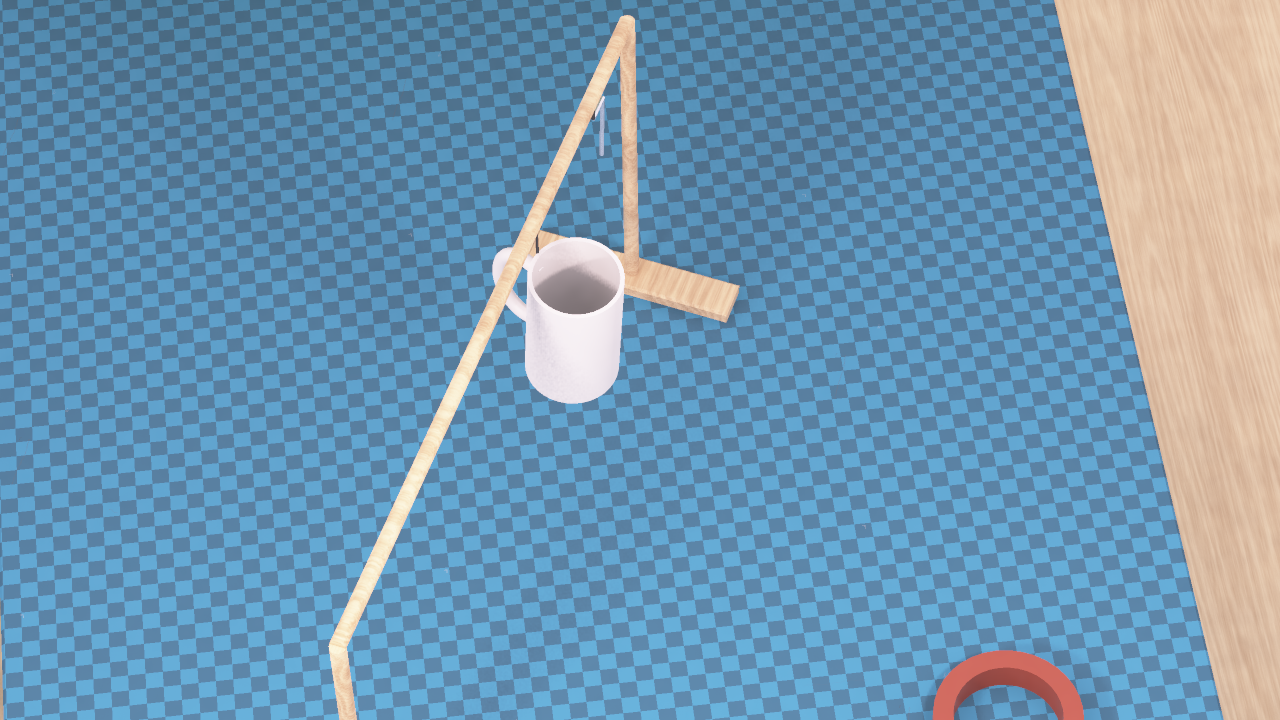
The estimated distance from the surface at (1215, 453) to the mug at (570, 317) is 1.24 m.
The estimated distance from the surface at (941, 698) to the surface at (625, 254) is 0.43 m.
The estimated distance from the surface at (626, 223) to the surface at (650, 290) is 0.07 m.
The estimated distance from the surface at (716, 293) to the surface at (358, 629) is 0.38 m.
The distance from the camera to the mug at (570, 317) is 2.56 m.
Comparing the surface at (626, 223) and the surface at (1215, 453), the smaller distance from the camera belongs to the surface at (626, 223).
